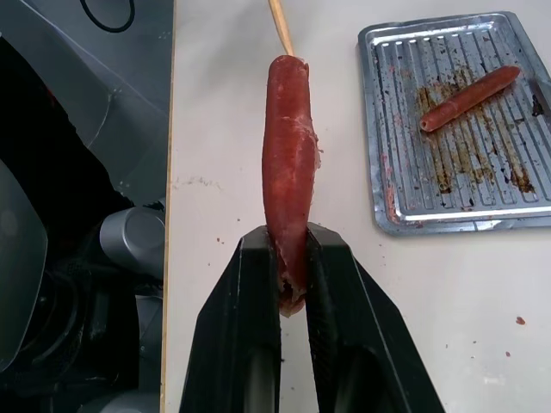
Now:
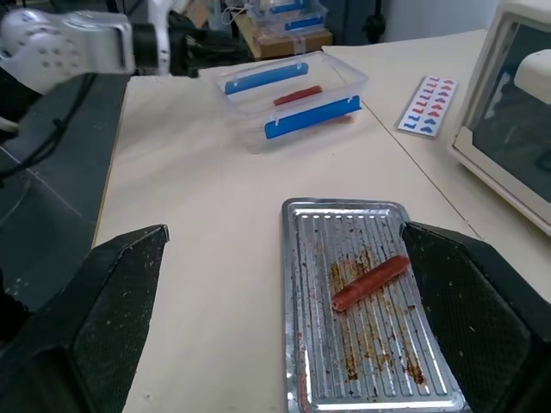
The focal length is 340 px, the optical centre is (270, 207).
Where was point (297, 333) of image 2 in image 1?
[382, 155]
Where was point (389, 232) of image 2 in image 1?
[493, 47]
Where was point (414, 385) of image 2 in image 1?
[519, 193]
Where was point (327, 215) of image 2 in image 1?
[413, 39]
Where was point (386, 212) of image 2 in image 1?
[490, 24]
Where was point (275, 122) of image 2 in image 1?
out of view
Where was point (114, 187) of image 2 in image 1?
[182, 50]
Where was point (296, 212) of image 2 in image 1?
[375, 41]
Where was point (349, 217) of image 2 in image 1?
[441, 37]
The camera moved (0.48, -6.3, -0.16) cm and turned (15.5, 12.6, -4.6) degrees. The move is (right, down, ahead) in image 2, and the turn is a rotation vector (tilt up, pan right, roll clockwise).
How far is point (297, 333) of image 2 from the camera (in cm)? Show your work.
Match in image 1: (382, 155)
Lens distortion: small
Without the rotation = (382, 155) rotated by (-15.5, -12.6, 4.6) degrees = (303, 254)
Shift in y = 254 - 333 = -79 px
Pixels from centre = 254 - 207 = 47 px
Depth = (focal length * move down - pixels from centre * move ahead) / shift = (340 * (-6.3) - 47 * (-0.16)) / (-79) = (-2142 - (-7.52)) / (-79) = -2134.48 / (-79) = 27.0 cm
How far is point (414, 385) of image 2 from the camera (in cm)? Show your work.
Match in image 1: (519, 193)
Lens distortion: small
Without the rotation = (519, 193) rotated by (-15.5, -12.6, 4.6) degrees = (421, 298)
Shift in y = 298 - 385 = -87 px
Pixels from centre = 298 - 207 = 91 px
Depth = (focal length * move down - pixels from centre * move ahead) / shift = (340 * (-6.3) - 91 * (-0.16)) / (-87) = (-2142 - (-14.56)) / (-87) = -2127.44 / (-87) = 24.5 cm
